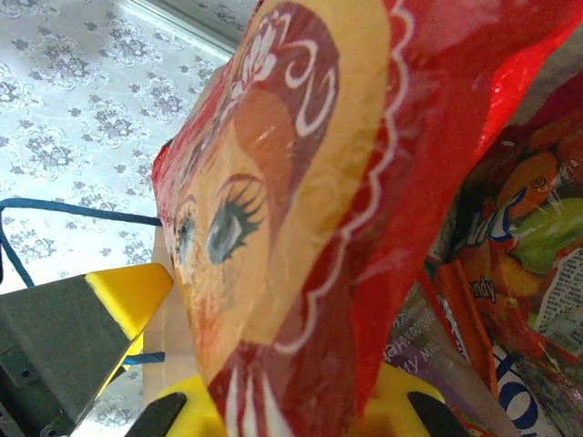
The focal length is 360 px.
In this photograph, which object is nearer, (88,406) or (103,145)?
(88,406)

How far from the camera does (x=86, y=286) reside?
0.152 metres

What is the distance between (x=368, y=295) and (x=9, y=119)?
50.7 cm

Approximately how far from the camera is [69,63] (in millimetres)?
444

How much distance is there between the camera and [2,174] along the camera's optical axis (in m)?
0.405

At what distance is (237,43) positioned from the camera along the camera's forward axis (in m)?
0.580

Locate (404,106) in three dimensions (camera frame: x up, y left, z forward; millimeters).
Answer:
(17, -16, 52)

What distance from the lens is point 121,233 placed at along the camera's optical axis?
0.495 m

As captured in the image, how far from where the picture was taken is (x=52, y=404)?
14.6 centimetres

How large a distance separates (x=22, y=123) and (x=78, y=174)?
0.081 meters

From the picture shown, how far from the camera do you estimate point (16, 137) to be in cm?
41.2

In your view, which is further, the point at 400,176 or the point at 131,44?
the point at 131,44

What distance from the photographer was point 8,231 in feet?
1.349

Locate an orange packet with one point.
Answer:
[510, 237]

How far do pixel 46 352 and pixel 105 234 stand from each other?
37.4 cm

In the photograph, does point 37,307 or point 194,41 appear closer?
point 37,307

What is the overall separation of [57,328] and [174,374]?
0.219ft

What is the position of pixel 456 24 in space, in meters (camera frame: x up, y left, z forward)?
(0.029, -0.024, 0.052)
